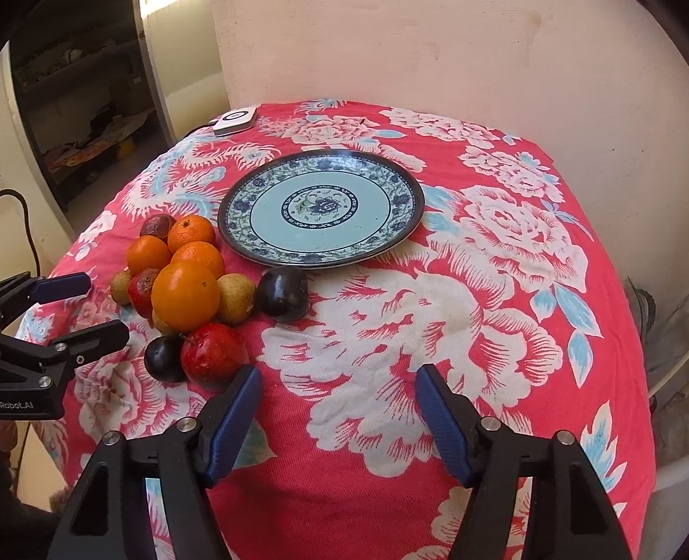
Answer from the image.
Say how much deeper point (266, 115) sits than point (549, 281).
231 mm
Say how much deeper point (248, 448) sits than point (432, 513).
20 mm
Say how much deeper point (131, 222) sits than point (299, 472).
129 mm
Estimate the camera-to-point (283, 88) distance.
398 mm
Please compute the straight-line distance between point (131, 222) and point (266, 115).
279 mm
